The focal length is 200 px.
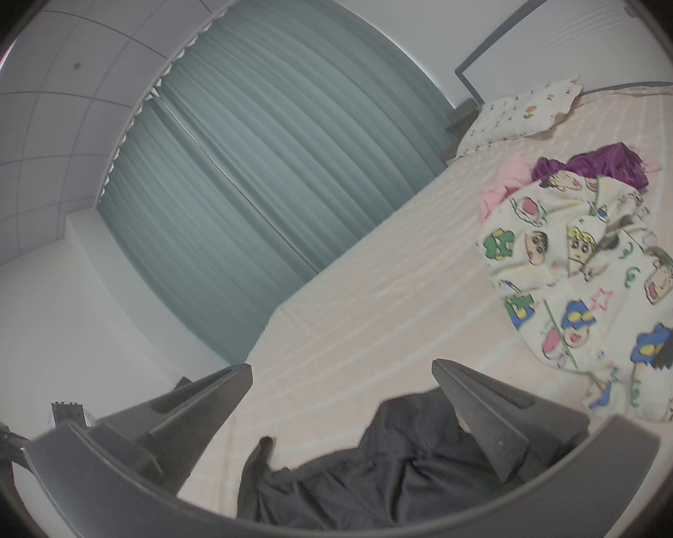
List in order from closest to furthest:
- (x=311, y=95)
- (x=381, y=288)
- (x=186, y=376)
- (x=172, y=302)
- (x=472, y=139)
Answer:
(x=381, y=288)
(x=472, y=139)
(x=311, y=95)
(x=186, y=376)
(x=172, y=302)

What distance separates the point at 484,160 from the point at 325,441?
3.454ft

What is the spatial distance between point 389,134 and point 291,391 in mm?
1594

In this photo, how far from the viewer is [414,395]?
0.206 meters

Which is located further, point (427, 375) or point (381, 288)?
point (381, 288)

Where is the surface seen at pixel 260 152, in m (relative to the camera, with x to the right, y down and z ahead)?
(-0.574, -0.882, 1.307)

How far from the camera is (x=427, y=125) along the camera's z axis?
1208 mm

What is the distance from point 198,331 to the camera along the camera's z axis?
6.335ft

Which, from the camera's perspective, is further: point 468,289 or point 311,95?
point 311,95

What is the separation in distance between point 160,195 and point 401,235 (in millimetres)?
2116

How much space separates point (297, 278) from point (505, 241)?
1548mm

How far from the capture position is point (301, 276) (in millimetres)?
1644

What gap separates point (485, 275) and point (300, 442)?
43.2 centimetres

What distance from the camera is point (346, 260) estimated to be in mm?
1038

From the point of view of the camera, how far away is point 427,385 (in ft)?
0.736

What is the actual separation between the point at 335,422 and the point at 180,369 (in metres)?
2.179

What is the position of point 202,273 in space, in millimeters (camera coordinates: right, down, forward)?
(-1290, 46, 1680)

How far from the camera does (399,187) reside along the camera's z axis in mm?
1370

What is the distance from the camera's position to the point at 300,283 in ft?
5.467

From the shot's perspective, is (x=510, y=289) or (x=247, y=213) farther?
(x=247, y=213)

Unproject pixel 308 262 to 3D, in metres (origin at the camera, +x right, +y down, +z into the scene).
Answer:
(-0.224, -0.052, 1.591)

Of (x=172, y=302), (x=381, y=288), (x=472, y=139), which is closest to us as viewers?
(x=381, y=288)

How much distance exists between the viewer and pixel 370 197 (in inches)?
55.27
